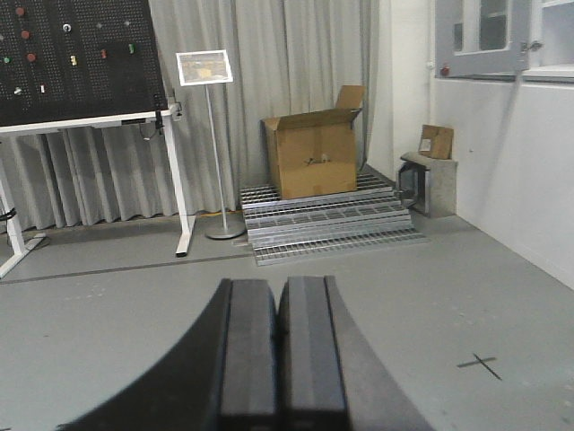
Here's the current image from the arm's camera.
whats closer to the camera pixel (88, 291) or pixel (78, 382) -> Pixel (78, 382)
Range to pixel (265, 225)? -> About 8.6 feet
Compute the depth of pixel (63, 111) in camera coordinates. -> About 7.8 feet
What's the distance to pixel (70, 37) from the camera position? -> About 7.5 feet
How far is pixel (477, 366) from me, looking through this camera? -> About 4.9 feet
